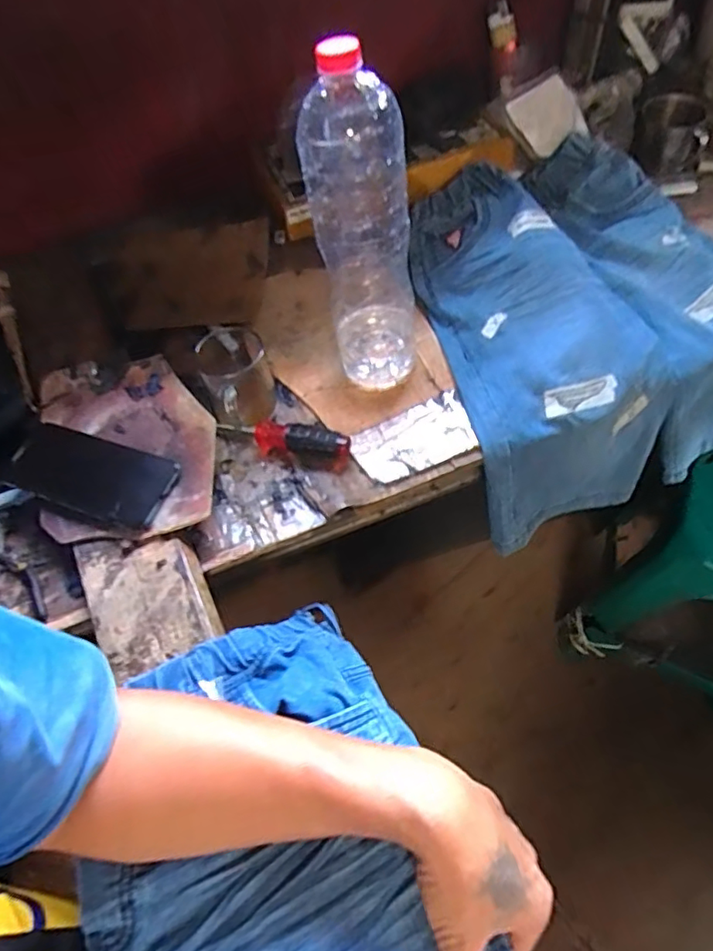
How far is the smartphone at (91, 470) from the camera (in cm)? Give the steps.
Opposite edges: (15, 455), (163, 503)
Actual span parallel to the image plane: about 15.1 cm
Span in pixels = sqrt((163 - 15)^2 + (503 - 455)^2) = 156 px
Focal length: about 580 px
Distance = focal length * actual span / span in pixels = 580 * 15.1 / 156 = 56.1 cm
